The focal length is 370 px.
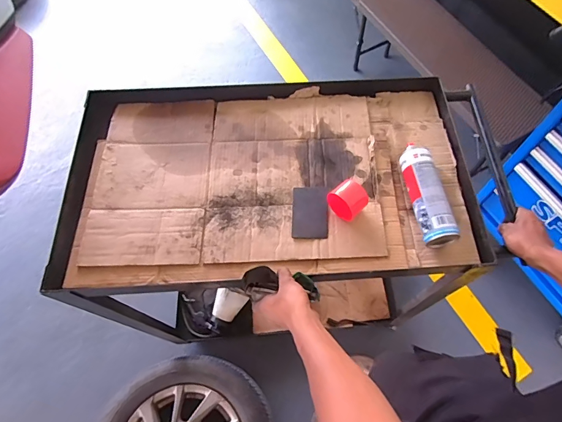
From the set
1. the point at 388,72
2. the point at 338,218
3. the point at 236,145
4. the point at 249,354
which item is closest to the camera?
the point at 338,218

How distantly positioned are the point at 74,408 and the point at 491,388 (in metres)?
1.49

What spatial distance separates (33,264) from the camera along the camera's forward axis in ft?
5.17

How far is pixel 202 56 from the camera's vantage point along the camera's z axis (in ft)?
6.54

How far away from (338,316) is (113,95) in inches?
39.47

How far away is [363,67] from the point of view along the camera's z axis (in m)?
2.00

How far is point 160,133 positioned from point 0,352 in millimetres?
1231

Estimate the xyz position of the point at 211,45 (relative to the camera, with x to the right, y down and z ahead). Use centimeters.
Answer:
(-36.4, -88.6, 202.6)

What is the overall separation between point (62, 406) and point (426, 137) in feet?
5.15

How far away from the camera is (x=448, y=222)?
65.5 cm

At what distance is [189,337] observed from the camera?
1.36 metres

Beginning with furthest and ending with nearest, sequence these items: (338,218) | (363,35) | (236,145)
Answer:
(363,35) → (236,145) → (338,218)

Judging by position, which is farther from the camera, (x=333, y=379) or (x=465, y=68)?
(x=465, y=68)

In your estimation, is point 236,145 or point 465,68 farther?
point 465,68

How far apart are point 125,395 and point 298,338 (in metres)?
0.96

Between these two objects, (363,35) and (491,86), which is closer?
(491,86)

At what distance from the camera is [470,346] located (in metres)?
1.34

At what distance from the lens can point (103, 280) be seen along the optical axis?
0.71 metres

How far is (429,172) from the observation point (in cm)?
70.7

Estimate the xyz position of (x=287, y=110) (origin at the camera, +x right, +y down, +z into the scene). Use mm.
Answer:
(18, -232, 860)

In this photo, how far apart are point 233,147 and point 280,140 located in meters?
0.10

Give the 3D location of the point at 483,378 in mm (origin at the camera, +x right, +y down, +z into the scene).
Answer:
(318, 262, 560)

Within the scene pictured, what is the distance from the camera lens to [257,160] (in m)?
0.81
